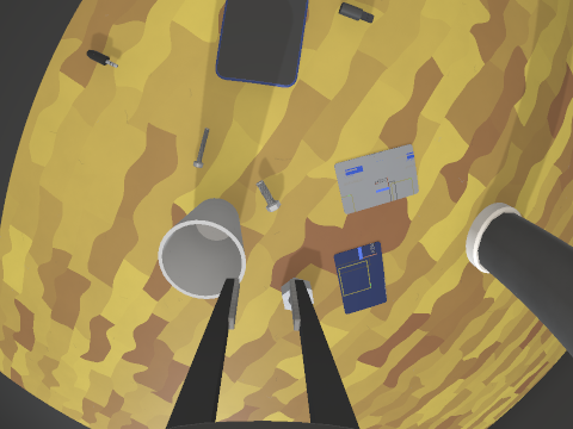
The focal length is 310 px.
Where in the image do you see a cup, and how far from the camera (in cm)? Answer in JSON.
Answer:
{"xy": [204, 250], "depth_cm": 28.5}

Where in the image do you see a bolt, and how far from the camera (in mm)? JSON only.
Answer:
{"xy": [267, 197], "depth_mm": 290}

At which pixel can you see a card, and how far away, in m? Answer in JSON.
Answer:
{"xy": [377, 178], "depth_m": 0.302}

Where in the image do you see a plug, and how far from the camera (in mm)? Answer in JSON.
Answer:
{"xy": [355, 13], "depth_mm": 235}

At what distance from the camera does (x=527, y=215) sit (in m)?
0.338

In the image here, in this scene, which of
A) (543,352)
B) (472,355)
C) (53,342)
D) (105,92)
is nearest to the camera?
(105,92)

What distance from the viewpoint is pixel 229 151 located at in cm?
28.2

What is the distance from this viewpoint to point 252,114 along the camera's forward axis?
0.893ft

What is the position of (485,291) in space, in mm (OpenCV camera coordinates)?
(286, 109, 372)

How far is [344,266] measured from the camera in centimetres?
33.2

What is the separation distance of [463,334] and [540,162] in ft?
0.889

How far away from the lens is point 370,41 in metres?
0.256

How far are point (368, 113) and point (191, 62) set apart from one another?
17.3 centimetres

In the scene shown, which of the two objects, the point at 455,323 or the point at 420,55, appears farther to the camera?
the point at 455,323

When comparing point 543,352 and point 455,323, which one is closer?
point 455,323

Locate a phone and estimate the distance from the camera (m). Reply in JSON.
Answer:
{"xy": [262, 41], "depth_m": 0.242}

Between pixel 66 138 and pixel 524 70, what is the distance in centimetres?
53.2

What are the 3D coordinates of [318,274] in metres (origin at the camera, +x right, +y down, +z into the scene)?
(0.035, 0.066, 0.334)

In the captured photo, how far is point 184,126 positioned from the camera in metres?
0.270

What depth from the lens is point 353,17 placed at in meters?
0.239

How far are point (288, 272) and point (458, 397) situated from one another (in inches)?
18.26

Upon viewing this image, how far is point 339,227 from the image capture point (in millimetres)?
317
